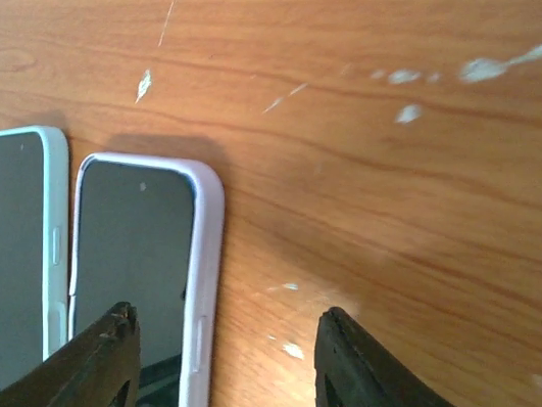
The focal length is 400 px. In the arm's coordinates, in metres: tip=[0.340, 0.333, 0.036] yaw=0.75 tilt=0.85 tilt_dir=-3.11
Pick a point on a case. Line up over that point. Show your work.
Case: at (53, 139)
Spot straight below the gripper: (288, 299)
Error right in the picture: about -0.119 m
Error up in the picture: about 0.057 m
Picture right, in the arm's axes = (cos(yaw), sin(yaw)) = (cos(0.75), sin(0.75)) = (0.732, 0.682)
Picture up, in the arm's axes = (-sin(yaw), cos(yaw)) = (-0.682, 0.732)
Move = error right * picture right + error up * picture up = -0.119 * (0.732, 0.682) + 0.057 * (-0.682, 0.732) = (-0.126, -0.039) m
Target = tip + move = (0.340, 0.333) + (-0.126, -0.039) = (0.214, 0.294) m
Length of the move = sqrt((-0.126)^2 + (-0.039)^2) = 0.132 m
Lined up already (within 0.02 m)? 0.132 >= 0.02, so no
